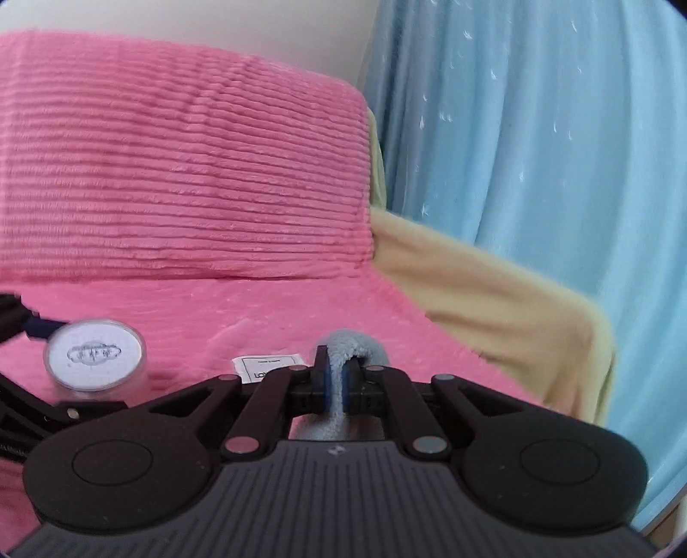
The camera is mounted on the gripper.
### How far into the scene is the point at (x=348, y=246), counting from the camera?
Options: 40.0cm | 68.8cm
68.8cm

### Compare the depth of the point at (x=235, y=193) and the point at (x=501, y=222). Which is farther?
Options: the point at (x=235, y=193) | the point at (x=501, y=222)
the point at (x=501, y=222)

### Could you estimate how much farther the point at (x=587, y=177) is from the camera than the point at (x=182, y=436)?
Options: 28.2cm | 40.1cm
40.1cm

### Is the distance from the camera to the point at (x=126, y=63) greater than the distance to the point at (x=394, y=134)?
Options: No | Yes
No

